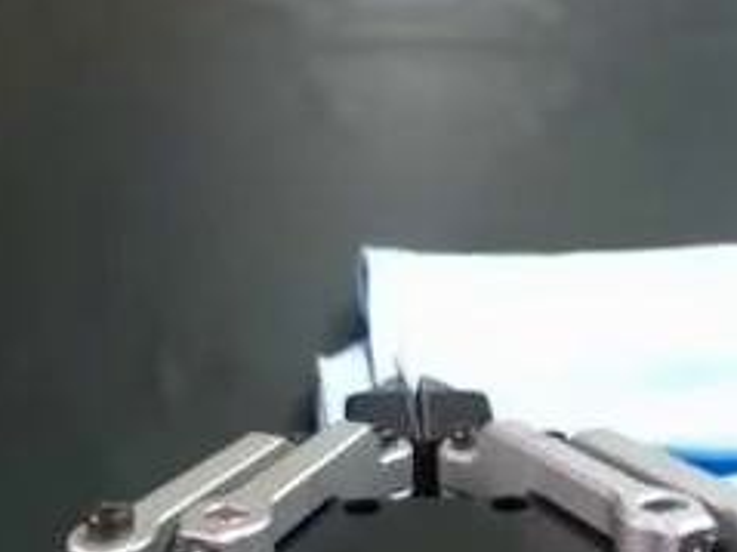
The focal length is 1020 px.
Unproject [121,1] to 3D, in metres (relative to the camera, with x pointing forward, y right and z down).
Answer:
(0.440, -0.110, -0.122)

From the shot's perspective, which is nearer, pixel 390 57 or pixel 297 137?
pixel 297 137

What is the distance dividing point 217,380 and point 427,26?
0.219 m

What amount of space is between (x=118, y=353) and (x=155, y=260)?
3.9cm

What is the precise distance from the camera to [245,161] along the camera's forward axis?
0.355m

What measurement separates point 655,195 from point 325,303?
12.9 cm

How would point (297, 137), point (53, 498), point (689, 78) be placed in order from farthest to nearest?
point (689, 78)
point (297, 137)
point (53, 498)

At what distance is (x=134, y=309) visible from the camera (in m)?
0.298

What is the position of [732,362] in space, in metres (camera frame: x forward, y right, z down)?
(0.272, 0.097, 0.023)

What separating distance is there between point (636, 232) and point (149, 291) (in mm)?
159

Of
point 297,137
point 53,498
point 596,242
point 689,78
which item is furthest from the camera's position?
point 689,78

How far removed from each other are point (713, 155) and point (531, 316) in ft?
0.441

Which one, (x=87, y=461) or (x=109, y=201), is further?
(x=109, y=201)

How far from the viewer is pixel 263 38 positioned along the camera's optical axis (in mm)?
423

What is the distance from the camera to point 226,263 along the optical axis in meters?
0.315

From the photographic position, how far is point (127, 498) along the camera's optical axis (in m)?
0.250

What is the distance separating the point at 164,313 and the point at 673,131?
0.208 metres

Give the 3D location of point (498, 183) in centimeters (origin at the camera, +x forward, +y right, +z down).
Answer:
(35.3, 4.5, -3.3)

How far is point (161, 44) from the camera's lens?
414 millimetres

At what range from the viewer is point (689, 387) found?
0.275m

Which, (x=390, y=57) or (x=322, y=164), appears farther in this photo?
(x=390, y=57)

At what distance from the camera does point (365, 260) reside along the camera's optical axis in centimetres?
29.1

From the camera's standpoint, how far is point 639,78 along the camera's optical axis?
41.2 centimetres
